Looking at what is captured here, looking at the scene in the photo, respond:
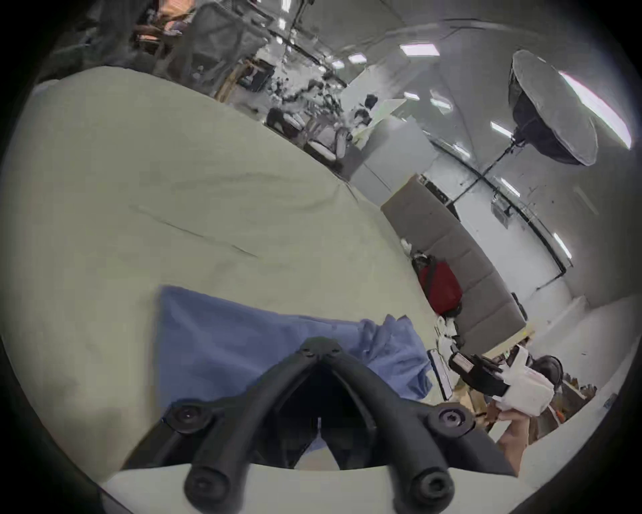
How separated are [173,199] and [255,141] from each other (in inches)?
17.98

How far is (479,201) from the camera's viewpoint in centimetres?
513.2

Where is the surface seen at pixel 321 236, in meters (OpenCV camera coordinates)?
(0.000, -0.048, 0.421)

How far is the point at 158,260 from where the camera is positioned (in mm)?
147

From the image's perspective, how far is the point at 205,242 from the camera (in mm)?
203

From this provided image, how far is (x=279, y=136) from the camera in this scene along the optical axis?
0.778m

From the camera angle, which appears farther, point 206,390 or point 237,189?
point 237,189

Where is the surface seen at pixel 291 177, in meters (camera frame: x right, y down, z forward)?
(-0.088, -0.236, 0.527)

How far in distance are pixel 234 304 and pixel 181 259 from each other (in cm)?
8.0

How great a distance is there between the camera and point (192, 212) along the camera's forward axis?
0.211 metres

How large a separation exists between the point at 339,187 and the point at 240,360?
84.1 centimetres

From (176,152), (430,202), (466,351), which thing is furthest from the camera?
(430,202)

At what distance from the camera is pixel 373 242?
68.7 centimetres

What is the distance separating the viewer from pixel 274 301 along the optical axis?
0.744ft

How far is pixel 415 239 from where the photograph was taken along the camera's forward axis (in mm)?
1042

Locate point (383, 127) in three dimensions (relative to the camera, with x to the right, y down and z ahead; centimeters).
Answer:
(116.9, -248.2, 296.9)

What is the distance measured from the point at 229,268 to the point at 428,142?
376.3cm

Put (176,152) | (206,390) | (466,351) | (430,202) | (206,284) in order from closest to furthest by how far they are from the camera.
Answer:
(206,390), (206,284), (176,152), (466,351), (430,202)

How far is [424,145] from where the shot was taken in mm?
2680

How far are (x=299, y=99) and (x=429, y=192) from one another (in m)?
3.161

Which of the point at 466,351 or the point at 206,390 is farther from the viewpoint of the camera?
the point at 466,351

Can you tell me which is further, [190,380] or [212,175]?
[212,175]

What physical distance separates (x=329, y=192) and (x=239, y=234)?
19.93 inches
